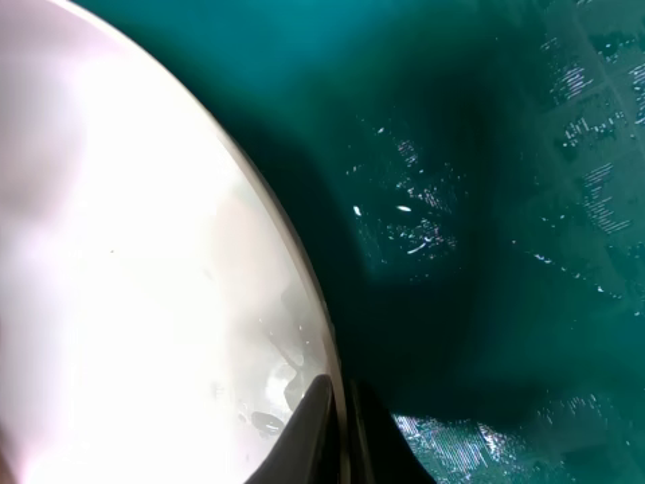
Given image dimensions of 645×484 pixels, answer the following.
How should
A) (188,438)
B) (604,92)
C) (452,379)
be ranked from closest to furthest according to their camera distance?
(604,92) < (452,379) < (188,438)

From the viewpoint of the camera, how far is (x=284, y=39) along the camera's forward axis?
89 millimetres

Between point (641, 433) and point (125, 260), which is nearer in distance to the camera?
point (641, 433)

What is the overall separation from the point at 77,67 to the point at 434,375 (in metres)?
0.109

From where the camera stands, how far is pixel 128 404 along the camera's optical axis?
122 mm

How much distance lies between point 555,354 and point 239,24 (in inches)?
3.68

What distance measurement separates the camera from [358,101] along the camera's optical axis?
8.7cm

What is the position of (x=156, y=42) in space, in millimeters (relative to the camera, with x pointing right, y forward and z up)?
(-37, 98, 44)

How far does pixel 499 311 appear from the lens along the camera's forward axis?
0.285 ft

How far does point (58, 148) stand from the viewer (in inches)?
4.45

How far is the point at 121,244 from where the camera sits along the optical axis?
11.2 cm

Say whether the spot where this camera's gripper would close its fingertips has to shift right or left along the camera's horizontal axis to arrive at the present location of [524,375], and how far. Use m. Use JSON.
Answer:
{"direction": "right", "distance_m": 0.038}

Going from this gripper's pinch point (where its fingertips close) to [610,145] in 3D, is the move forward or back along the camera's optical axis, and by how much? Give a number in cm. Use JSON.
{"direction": "back", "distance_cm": 2.2}

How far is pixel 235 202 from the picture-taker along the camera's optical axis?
0.322 ft

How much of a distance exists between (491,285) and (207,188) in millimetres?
65

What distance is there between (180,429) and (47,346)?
0.048 meters

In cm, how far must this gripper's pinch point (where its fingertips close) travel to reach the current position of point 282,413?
1.8

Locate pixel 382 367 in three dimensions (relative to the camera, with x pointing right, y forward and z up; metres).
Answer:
(0.014, 0.098, -0.028)

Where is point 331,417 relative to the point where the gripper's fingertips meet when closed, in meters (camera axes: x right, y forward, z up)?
(-0.002, -0.016, 0.003)

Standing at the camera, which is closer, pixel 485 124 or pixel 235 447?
pixel 485 124

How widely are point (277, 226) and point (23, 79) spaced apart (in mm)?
76

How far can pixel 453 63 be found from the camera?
0.259 ft

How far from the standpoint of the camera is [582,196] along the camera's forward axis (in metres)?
0.077

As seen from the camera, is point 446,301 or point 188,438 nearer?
point 446,301

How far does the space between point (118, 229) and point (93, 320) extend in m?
0.029

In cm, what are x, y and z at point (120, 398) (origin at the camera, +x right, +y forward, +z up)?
(-5.6, 12.3, -4.3)

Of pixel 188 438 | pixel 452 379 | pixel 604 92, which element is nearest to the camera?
pixel 604 92
